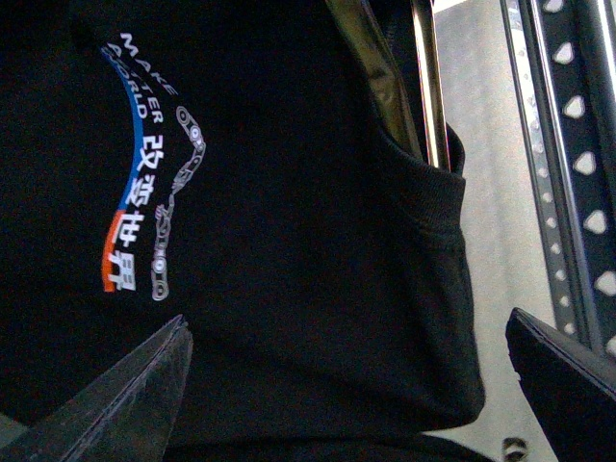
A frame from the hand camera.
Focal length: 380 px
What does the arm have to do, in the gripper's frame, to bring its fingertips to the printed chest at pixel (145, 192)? Left 13.9 cm; down 5.4 cm; forward 20.5 cm
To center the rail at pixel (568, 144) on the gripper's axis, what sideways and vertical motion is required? Right 25.3 cm; down 4.2 cm
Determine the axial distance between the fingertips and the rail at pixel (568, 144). 30.2 cm
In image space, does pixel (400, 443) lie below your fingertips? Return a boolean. True
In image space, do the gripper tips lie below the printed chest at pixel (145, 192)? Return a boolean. True
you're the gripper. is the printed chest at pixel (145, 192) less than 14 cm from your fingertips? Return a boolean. False
